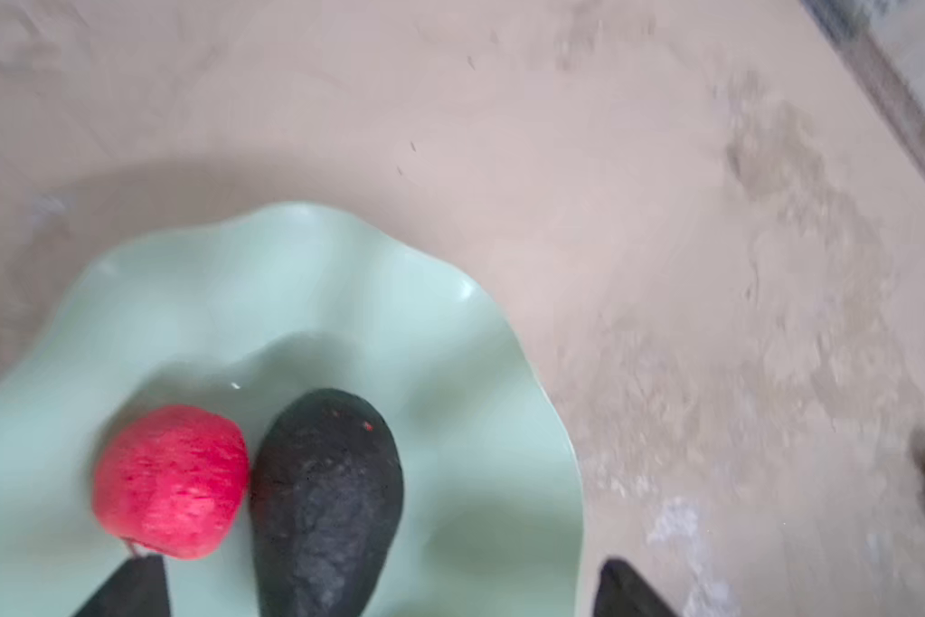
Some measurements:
Reading this photo left to right like a line of text, which comes first, the red fruit seen at (170, 479) or the dark avocado?
the red fruit
Which side should I shove the red fruit seen at (170, 479) from, right or left, so it slides out of the frame across the more distant side edge?
left
